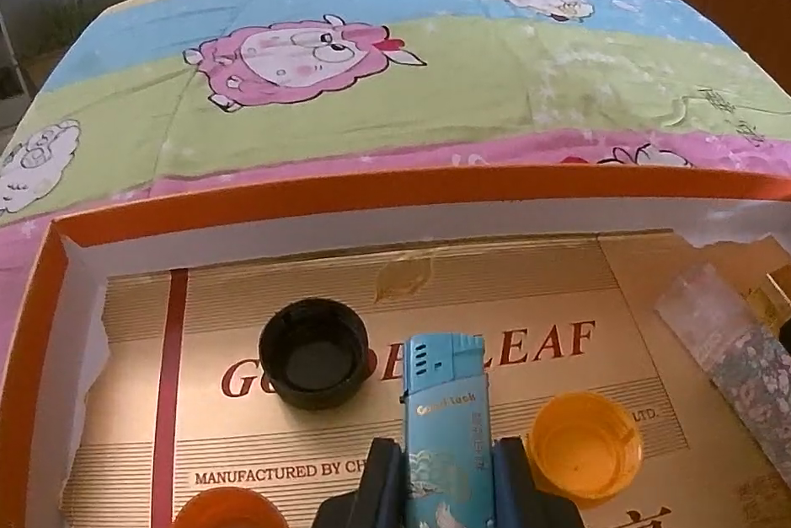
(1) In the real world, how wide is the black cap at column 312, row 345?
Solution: 0.029 m
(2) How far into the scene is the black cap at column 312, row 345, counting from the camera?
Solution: 0.138 m
